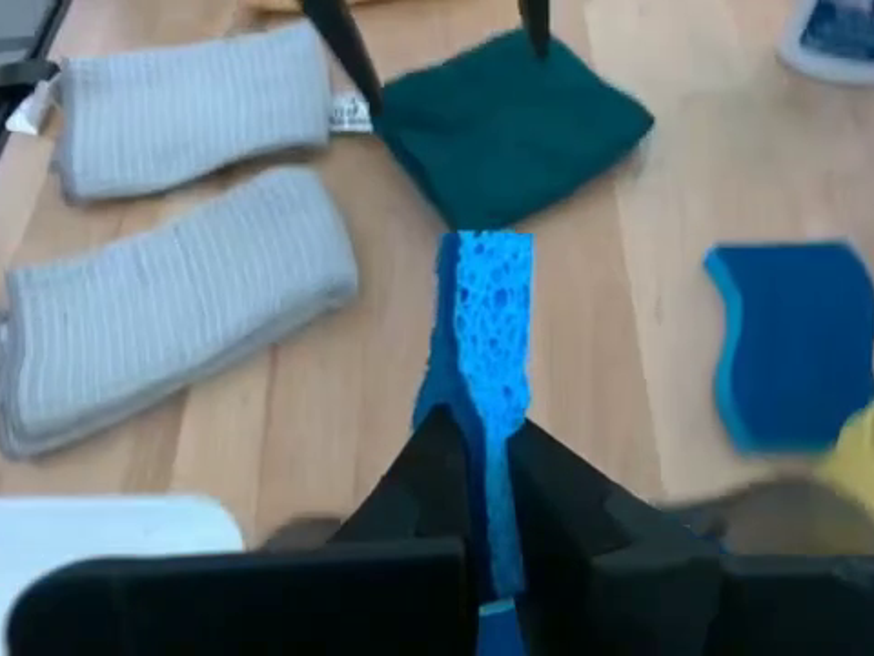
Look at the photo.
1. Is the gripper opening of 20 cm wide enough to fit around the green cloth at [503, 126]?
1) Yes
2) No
1) Yes
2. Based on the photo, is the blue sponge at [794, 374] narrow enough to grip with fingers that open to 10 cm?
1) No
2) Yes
2) Yes
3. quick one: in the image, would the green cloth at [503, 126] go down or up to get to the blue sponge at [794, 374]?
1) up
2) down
2) down
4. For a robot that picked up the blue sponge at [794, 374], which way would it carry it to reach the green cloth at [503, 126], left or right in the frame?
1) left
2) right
1) left
